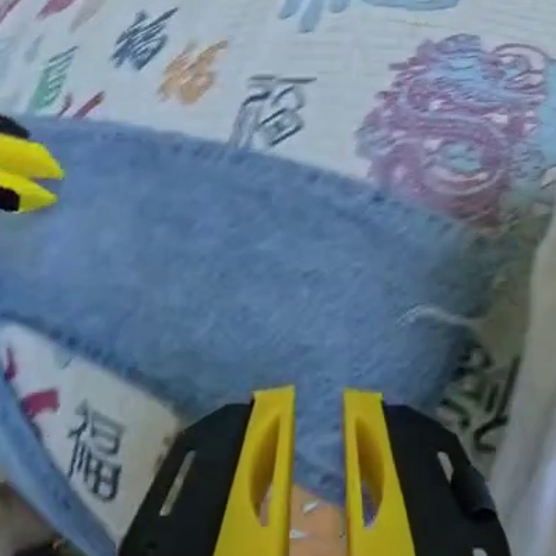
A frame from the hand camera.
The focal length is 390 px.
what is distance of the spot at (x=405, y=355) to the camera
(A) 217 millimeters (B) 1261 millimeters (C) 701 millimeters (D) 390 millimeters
(A)
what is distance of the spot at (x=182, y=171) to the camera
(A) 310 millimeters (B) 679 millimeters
(A)
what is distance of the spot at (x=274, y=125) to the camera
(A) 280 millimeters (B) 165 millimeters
(A)
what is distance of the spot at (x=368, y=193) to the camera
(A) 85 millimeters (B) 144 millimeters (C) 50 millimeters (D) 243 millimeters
(D)
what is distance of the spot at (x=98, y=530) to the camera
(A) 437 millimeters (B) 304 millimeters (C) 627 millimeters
(B)
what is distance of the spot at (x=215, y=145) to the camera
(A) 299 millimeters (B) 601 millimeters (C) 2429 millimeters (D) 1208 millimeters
(A)
